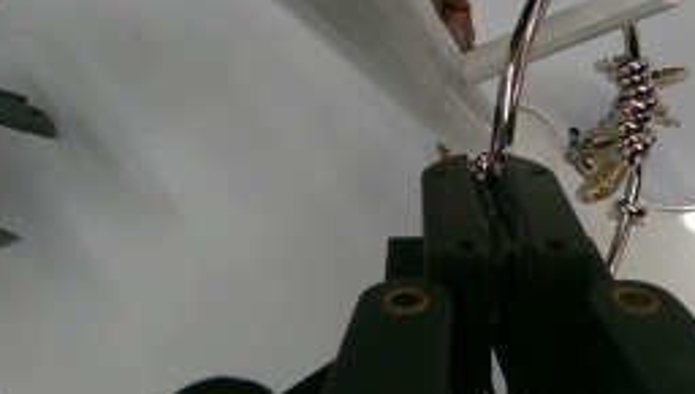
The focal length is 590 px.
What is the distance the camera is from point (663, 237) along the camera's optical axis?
22.9 cm

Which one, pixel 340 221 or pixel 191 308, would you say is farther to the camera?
pixel 191 308

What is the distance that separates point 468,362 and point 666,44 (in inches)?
8.77

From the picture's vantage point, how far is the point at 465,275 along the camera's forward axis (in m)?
0.08

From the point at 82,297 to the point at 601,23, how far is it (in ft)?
1.07

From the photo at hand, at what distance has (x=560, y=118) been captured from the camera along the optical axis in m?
0.26

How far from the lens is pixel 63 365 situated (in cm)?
35.4

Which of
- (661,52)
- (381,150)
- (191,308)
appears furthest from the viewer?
(191,308)

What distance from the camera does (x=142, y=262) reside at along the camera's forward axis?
0.34 m

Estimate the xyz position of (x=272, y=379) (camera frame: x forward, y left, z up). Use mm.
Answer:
(300, 35, -88)

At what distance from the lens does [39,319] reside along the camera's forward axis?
0.36m

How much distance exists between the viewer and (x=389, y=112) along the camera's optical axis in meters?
0.29

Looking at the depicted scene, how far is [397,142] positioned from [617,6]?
0.625 feet

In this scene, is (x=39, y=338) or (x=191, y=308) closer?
(x=191, y=308)

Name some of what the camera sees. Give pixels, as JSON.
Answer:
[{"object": "silver bangle", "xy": [514, 50]}, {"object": "white peg", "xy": [579, 17]}]

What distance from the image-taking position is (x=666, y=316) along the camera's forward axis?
65 mm

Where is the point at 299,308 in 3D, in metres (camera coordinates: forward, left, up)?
(0.299, 0.022, -0.054)

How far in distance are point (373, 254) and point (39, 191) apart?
0.21m
